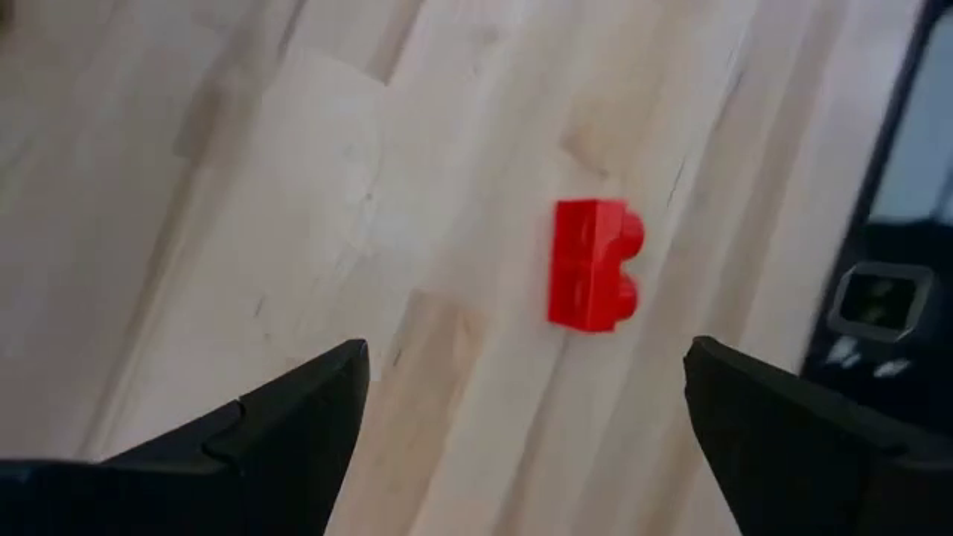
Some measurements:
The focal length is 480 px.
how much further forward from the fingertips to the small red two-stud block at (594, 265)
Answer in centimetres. Roughly 11.5 cm.
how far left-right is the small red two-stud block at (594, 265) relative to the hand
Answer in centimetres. Right: 4.2 cm.
